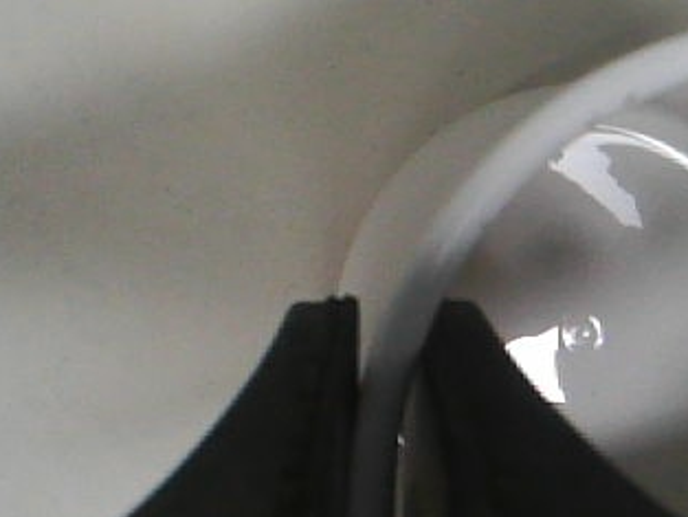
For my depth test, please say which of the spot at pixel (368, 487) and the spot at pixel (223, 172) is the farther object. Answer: the spot at pixel (223, 172)
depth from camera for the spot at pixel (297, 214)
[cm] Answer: approx. 18.4 centimeters
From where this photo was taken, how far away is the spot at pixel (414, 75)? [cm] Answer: approx. 18.4 centimeters
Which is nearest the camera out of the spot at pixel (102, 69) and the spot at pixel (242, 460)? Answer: the spot at pixel (242, 460)
